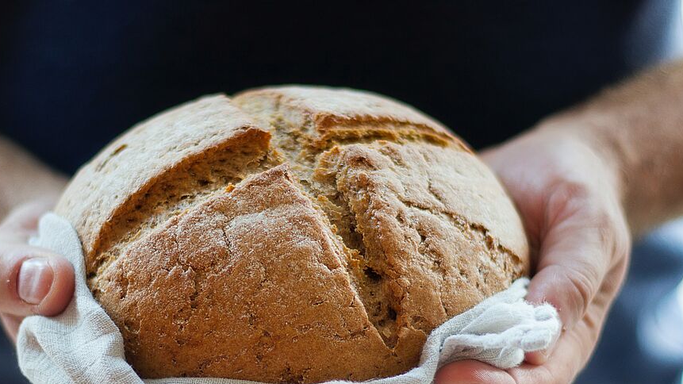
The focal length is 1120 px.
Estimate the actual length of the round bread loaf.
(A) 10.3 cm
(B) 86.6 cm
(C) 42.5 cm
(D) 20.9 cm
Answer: D
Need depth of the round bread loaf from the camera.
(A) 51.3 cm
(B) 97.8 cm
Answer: A
